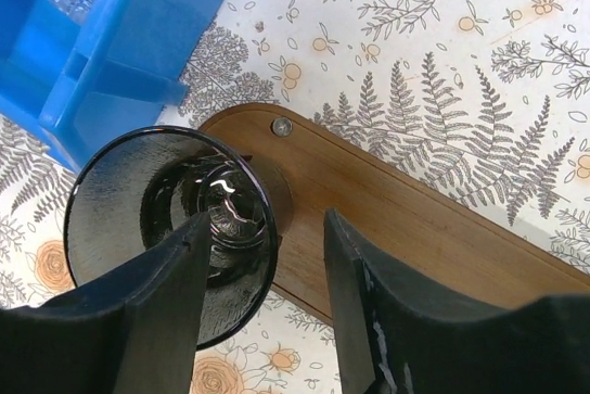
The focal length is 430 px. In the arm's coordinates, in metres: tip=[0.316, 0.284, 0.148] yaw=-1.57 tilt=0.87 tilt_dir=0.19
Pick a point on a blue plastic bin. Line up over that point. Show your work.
Blue plastic bin: at (88, 78)
Where the gripper would land: (307, 195)
Error right in the picture ≈ -0.086 m
Error up in the picture ≈ 0.057 m
Picture right, in the arm's axes = (cos(yaw), sin(yaw)) = (cos(-1.57), sin(-1.57)) = (0.001, -1.000)
Picture up, in the arm's axes = (-sin(yaw), cos(yaw)) = (1.000, 0.001)
Move = error right * picture right + error up * picture up = -0.086 * (0.001, -1.000) + 0.057 * (1.000, 0.001) = (0.057, 0.086) m
Target = tip + move = (0.316, 0.284) + (0.057, 0.086) = (0.373, 0.370) m
Distance to move = sqrt(0.057^2 + 0.086^2) = 0.103 m
Lined up to begin with (within 0.02 m)? 0.103 >= 0.02, so no
